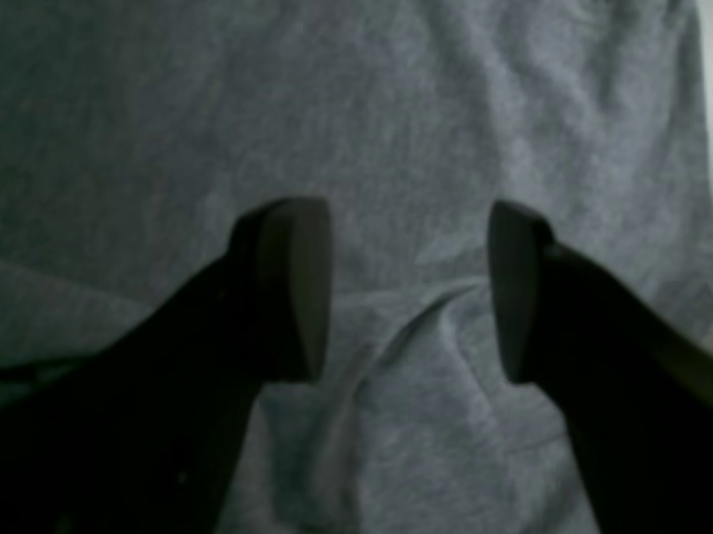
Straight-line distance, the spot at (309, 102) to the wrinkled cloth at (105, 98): eighty-one millimetres.
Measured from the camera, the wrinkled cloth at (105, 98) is one hundred eighty-four millimetres away.
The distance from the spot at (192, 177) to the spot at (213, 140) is eighteen millimetres.
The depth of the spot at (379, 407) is one hundred ninety-three millimetres.
